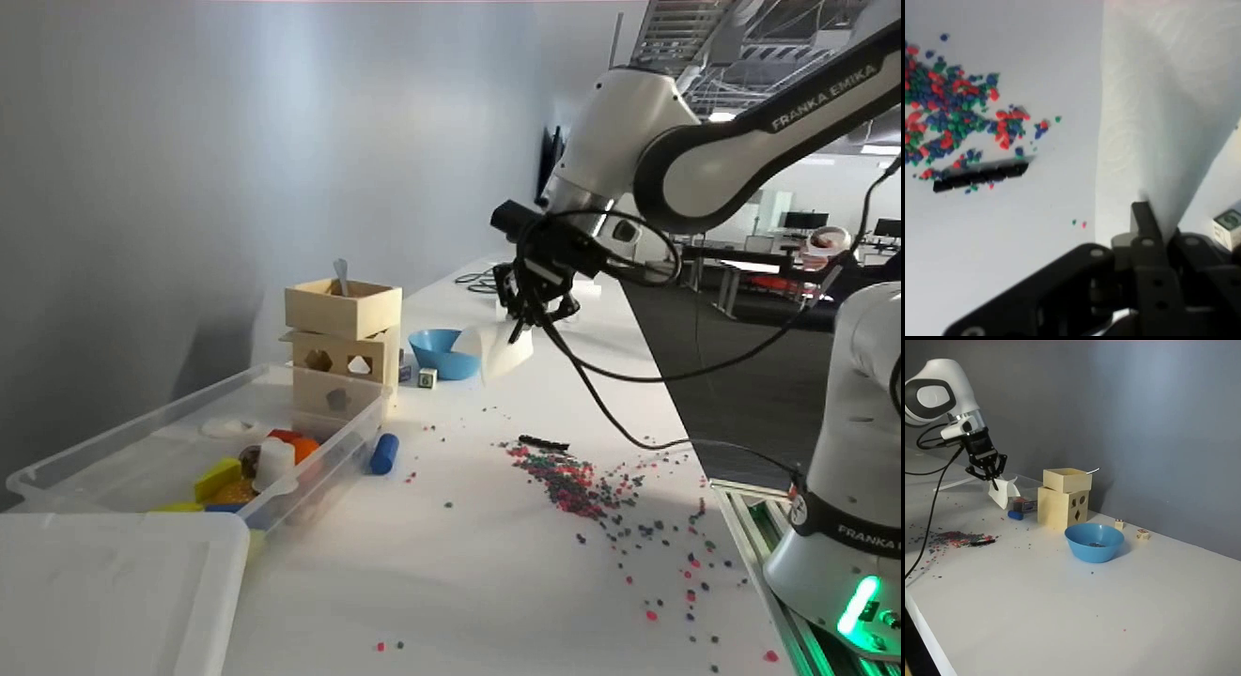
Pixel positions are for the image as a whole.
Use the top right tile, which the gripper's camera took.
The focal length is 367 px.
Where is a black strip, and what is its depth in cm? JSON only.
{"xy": [980, 175], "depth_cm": 30.7}
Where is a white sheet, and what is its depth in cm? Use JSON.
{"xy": [1154, 100], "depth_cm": 15.3}
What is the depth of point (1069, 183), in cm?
34.6
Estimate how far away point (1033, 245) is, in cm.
35.7
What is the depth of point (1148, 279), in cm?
9.9
